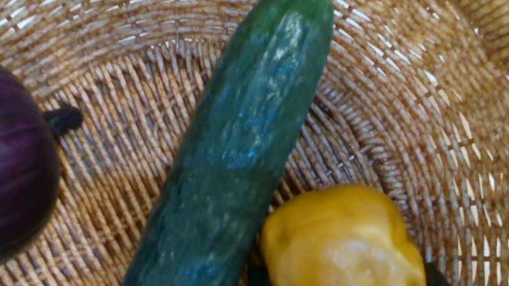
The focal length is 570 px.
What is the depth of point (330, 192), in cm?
19.9
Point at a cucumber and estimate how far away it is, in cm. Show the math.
Position in the image: (223, 177)
Endpoints: (163, 186), (260, 226)
Apparent span = √((260 - 163)² + (226 - 186)²) = 105 px
Real span ≈ 3.8 cm
Depth = focal length × real span / apparent span = 570 × 3.8 / 105 = 20.6 cm
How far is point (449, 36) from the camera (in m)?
0.192
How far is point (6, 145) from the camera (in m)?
0.180
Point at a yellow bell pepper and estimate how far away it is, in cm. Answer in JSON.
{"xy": [347, 277], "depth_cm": 17.3}
